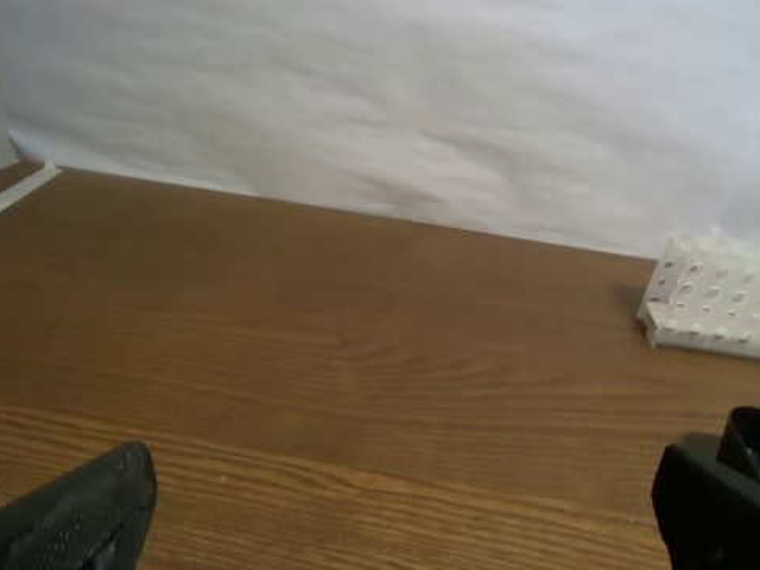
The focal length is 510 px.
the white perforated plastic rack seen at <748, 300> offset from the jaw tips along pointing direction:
13 in
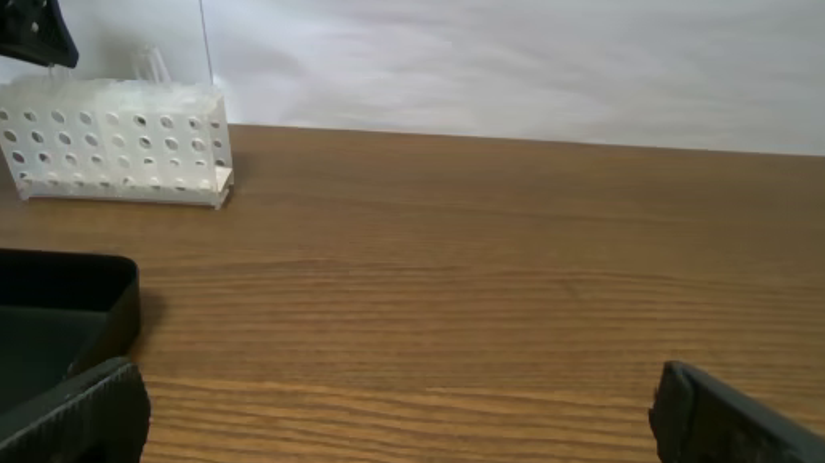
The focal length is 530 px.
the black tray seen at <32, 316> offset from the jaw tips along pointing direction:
8 in
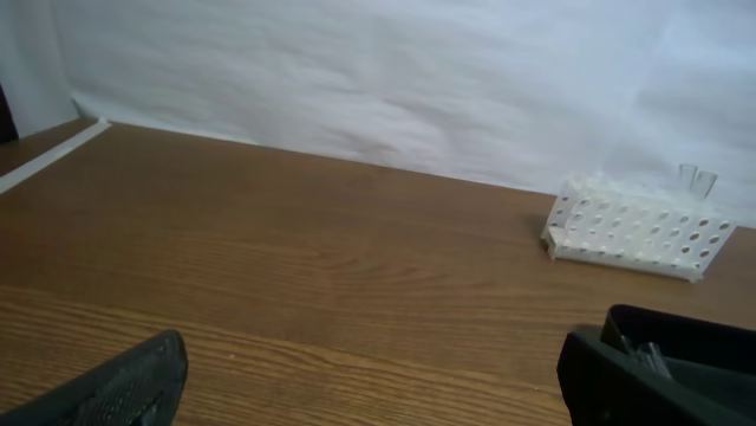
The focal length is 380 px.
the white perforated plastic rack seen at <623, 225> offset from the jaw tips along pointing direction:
13 in
